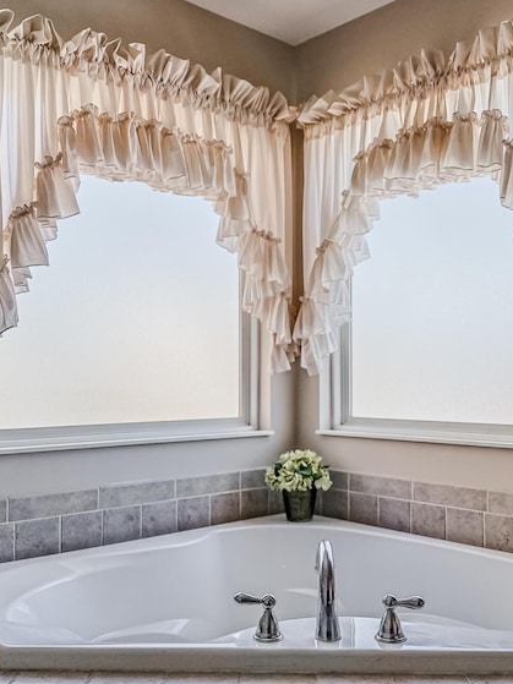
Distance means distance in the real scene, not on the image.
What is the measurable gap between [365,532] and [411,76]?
1.69 m

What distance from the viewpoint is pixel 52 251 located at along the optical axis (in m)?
2.67

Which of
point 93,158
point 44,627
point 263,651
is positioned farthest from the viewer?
point 93,158

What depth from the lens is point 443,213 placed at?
2865 millimetres

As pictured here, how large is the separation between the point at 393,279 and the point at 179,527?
1314 mm

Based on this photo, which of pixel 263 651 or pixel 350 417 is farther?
pixel 350 417

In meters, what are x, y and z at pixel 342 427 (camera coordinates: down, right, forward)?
(0.37, 0.37, 3.17)

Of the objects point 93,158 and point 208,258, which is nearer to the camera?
point 93,158

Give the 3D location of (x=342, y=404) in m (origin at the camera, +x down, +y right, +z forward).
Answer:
(0.27, 0.37, 3.21)

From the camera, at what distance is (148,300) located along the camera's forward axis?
9.60 feet

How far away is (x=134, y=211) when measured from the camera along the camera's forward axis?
2.89 meters

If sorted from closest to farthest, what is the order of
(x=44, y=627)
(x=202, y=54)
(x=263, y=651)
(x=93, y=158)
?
1. (x=263, y=651)
2. (x=44, y=627)
3. (x=93, y=158)
4. (x=202, y=54)

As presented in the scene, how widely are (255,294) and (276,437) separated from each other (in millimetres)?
641

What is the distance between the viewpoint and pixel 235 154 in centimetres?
299

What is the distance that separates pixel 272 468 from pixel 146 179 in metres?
1.24

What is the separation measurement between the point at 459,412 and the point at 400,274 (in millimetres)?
623

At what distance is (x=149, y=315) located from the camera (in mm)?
2927

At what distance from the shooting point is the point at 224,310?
125 inches

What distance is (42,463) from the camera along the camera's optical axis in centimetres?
251

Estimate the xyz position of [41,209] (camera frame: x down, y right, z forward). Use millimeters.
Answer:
(-412, -673, 2374)

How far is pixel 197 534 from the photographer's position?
110 inches

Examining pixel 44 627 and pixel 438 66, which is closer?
pixel 44 627

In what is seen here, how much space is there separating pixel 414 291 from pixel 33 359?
58.0 inches
